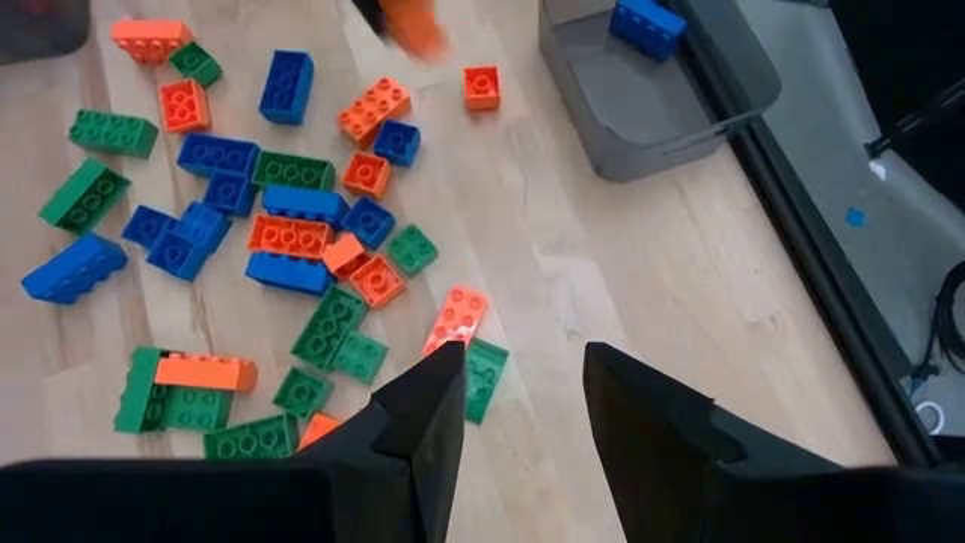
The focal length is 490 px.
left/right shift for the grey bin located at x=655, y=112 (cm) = right 14.8
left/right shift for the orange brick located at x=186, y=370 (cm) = left 24.0
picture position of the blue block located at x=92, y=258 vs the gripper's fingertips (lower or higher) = higher
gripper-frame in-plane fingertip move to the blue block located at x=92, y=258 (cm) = left 33.3 / down 7.2
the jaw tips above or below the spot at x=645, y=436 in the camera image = above
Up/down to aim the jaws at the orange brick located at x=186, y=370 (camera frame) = down
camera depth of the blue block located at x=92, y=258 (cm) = 39.6
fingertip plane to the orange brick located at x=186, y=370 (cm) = 22.5
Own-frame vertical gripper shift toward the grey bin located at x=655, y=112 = up
